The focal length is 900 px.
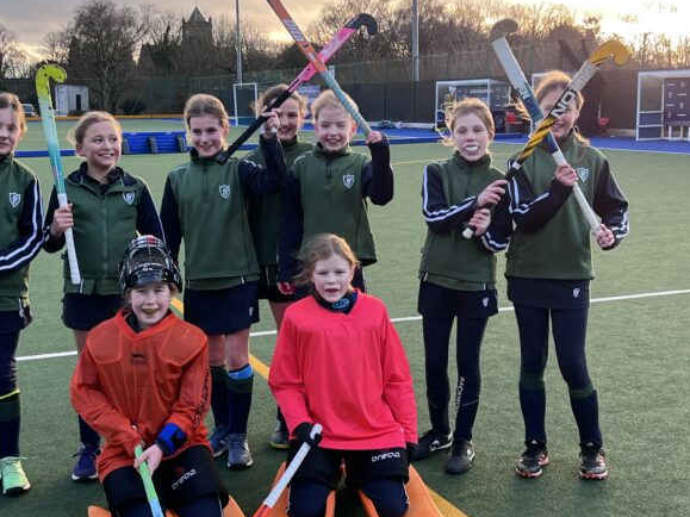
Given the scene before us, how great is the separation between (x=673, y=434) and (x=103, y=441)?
287 cm

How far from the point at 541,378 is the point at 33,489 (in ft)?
7.88

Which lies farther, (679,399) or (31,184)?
(679,399)

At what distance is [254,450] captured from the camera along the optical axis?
4.54 metres

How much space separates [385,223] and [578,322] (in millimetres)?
7619

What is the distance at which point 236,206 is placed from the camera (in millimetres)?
4416

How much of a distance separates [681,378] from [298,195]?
2.62m

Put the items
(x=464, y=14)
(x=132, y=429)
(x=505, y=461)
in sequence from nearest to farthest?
(x=132, y=429) < (x=505, y=461) < (x=464, y=14)

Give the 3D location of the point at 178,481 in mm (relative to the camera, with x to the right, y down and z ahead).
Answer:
(-693, 929, 3677)

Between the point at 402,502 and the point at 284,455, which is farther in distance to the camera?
the point at 284,455

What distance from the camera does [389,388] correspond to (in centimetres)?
393

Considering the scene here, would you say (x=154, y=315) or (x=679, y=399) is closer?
(x=154, y=315)

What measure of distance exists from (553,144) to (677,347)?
2626mm

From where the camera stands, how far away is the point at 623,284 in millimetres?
7968

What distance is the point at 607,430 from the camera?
4687 mm

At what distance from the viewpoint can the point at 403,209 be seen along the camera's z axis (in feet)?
42.7

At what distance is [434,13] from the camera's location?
5644cm

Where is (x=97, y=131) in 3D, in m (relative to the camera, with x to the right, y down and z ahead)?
(-1.16, -0.59, 4.15)

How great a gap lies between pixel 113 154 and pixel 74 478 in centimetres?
154

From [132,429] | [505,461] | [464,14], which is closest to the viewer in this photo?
[132,429]

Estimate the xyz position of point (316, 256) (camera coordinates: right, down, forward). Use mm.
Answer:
(-125, -8, 3885)

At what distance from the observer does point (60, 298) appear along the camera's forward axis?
7.60 meters

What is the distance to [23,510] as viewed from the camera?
3.84 m
